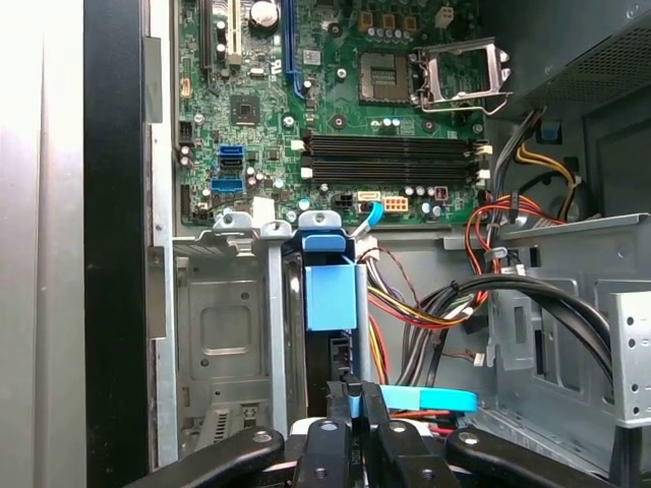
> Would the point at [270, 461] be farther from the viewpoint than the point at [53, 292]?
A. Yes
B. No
B
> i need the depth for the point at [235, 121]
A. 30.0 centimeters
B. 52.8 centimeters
A
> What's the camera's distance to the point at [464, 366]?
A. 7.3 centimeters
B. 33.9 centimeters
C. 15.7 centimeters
B
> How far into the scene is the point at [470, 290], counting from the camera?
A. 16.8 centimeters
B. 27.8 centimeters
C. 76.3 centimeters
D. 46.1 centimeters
B
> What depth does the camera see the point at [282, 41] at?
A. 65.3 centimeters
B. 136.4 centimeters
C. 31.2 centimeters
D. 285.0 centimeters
C
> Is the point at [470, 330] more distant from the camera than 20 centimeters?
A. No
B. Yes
B
